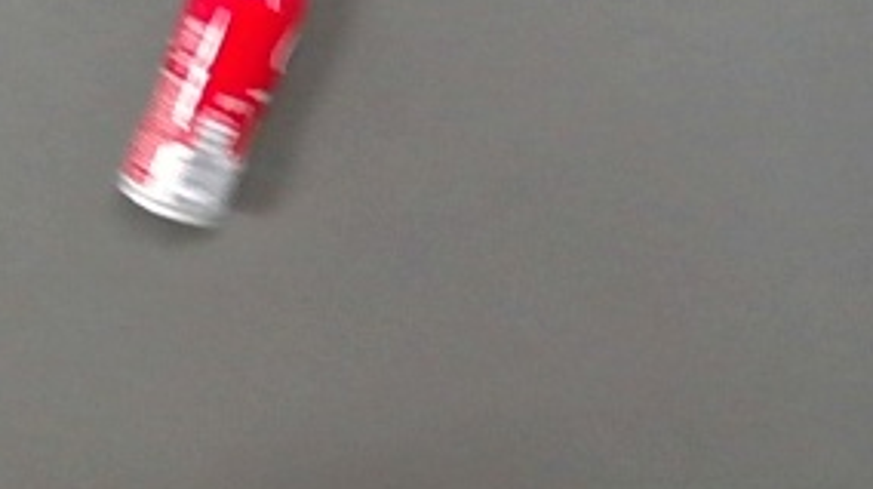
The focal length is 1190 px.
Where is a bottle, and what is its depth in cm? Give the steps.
Location: (225, 59)
Edges: (187, 7), (290, 47)
Apparent size = √((290 - 187)² + (47 - 7)²) = 110 px
True size ≈ 5.2 cm
Depth = focal length · true size / apparent size = 1190 · 5.2 / 110 = 56.3 cm
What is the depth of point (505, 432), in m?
0.65
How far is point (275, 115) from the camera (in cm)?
60.9
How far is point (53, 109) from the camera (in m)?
0.61
